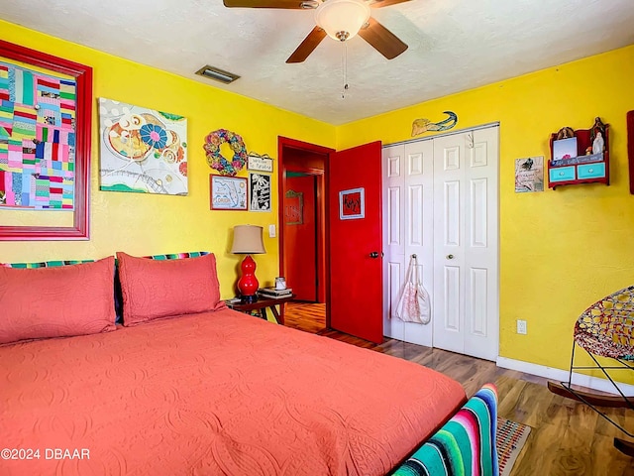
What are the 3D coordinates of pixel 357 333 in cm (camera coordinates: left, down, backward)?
(-43, 104, -365)

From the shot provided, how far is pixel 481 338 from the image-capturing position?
3.01 m

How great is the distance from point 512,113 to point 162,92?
282cm

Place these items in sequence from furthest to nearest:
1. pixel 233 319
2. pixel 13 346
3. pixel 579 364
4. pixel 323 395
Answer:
pixel 579 364, pixel 233 319, pixel 13 346, pixel 323 395

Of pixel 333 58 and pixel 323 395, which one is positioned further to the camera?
pixel 333 58

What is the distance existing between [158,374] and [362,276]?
101 inches

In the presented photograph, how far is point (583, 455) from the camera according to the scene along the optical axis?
1.69m

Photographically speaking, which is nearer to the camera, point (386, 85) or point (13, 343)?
point (13, 343)

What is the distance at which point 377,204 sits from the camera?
11.1 ft

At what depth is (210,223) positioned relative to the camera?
2.88m

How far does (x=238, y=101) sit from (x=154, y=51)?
0.87m

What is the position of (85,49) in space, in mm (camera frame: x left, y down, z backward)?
(1551, -1265, -2258)

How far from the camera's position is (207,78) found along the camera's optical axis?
2750 mm

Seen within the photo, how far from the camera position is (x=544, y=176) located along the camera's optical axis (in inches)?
103

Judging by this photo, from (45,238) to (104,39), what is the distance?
1325mm

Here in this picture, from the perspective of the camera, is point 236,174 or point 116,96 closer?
point 116,96

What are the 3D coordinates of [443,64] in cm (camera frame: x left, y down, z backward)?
(-95, -130, -254)

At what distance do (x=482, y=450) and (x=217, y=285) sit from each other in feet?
6.07

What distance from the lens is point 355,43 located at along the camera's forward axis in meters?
2.22

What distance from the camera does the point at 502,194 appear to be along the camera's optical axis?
284 centimetres

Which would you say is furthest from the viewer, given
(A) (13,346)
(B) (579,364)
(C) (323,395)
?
(B) (579,364)

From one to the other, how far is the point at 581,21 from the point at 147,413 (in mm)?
2920

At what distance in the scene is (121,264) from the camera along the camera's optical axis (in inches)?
83.0
